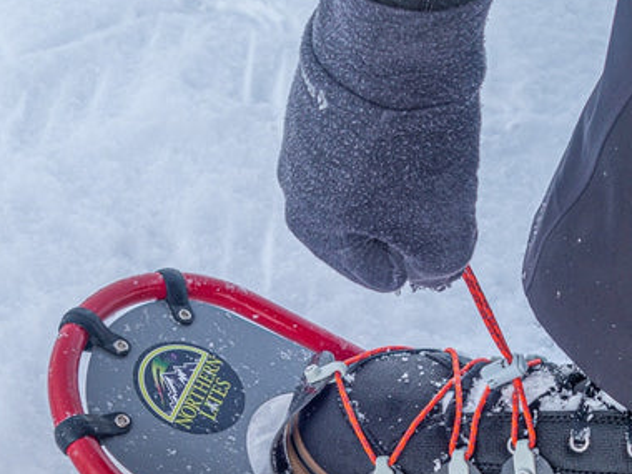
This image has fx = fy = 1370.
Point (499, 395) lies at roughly 0.634 m from the camera.
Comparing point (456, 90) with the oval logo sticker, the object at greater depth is the oval logo sticker.
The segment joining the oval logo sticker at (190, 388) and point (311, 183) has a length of 0.234 m.
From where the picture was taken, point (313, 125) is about 0.511 m away.
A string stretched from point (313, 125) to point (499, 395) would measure 0.180 m.
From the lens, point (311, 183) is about 0.522 m away.
